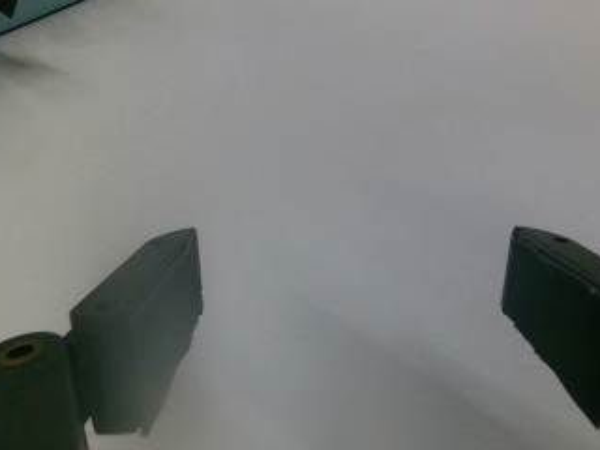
Is the distance from the camera to point column 150, row 98 smaller than the distance from the camera to point column 450, row 235? (Y/N)
N
In terms of depth, which comes first from the camera: point column 422, row 105 or point column 145, row 107?
point column 422, row 105
Where along the depth axis is point column 291, row 23, counting from the camera?
about 305 millimeters
which is deeper point column 580, row 87 or point column 30, row 89
point column 30, row 89
